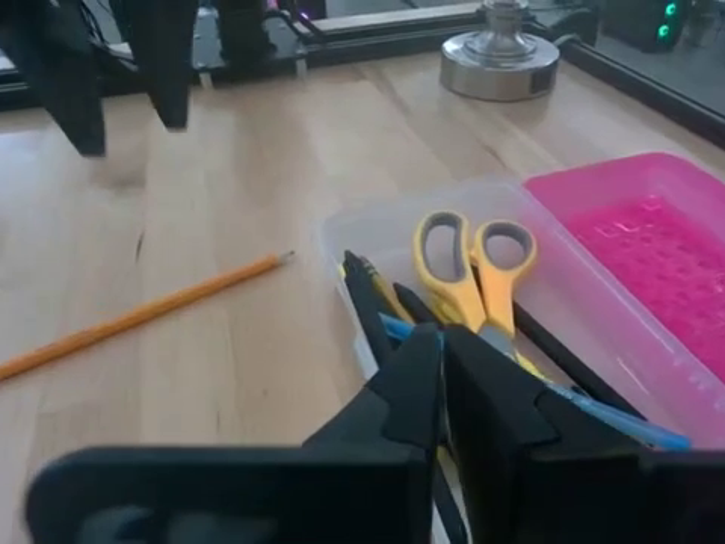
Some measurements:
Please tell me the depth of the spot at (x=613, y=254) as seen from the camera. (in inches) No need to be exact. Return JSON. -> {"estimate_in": 12}
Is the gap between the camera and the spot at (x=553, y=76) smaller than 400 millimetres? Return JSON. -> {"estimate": false}
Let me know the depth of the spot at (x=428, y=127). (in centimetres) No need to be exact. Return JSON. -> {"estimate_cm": 46}
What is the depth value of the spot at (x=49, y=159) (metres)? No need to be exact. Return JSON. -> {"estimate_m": 0.45}
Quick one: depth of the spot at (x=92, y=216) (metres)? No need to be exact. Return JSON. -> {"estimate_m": 0.38}
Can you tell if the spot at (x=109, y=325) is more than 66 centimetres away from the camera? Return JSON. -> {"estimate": false}
